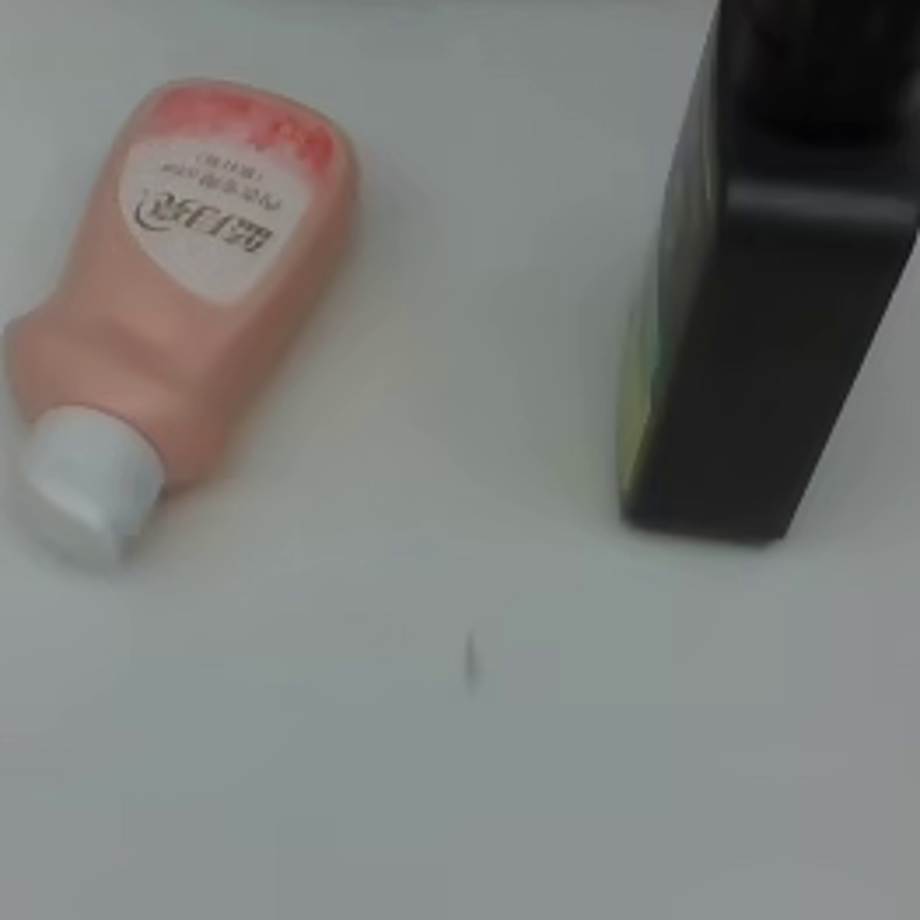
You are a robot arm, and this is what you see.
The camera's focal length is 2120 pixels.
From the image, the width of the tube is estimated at 0.05 meters.
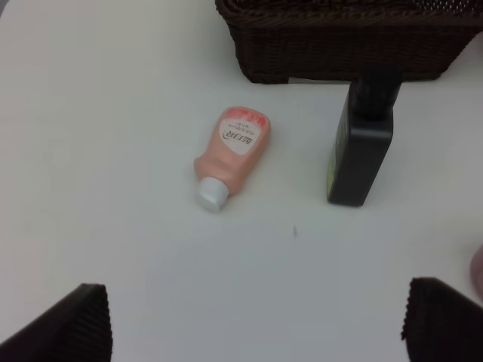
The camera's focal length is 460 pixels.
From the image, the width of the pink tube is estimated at 0.05 meters.
